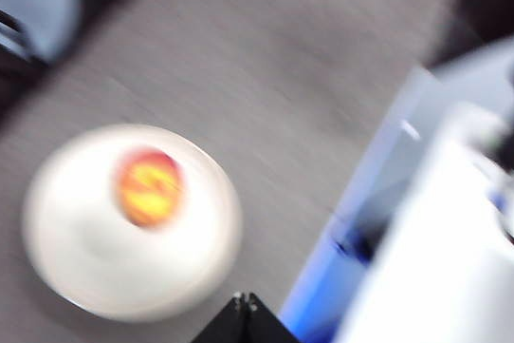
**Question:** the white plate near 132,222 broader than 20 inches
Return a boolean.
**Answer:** False

